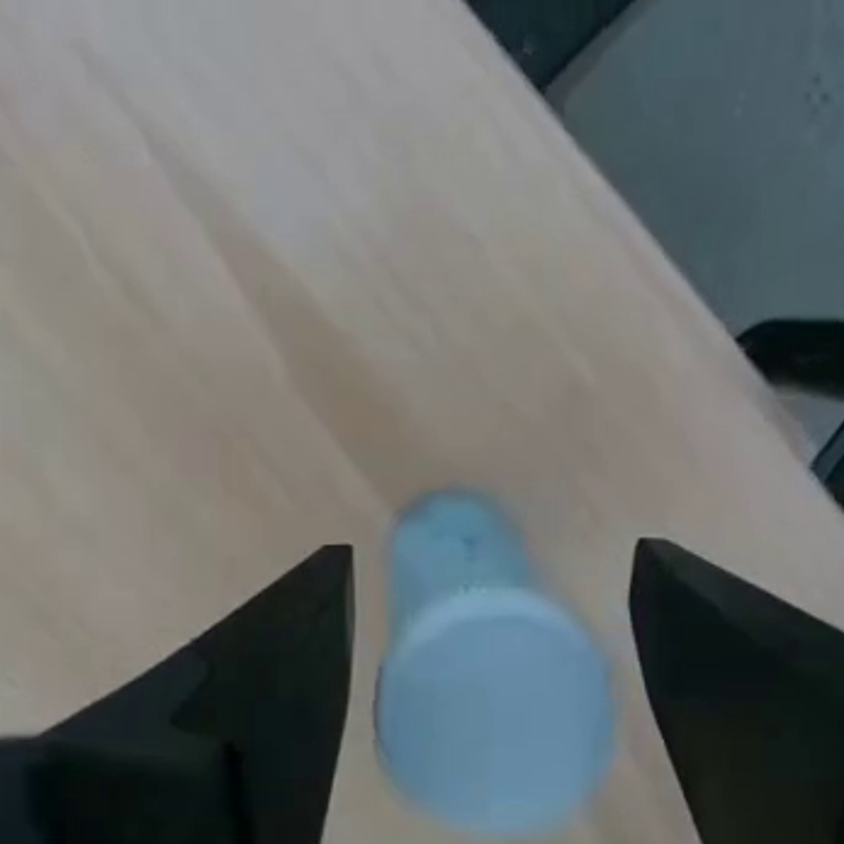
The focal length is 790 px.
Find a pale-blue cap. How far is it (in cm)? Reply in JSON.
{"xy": [482, 682], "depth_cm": 8.0}
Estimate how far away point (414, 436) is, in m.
0.14
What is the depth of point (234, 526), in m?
0.14
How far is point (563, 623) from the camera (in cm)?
8.1
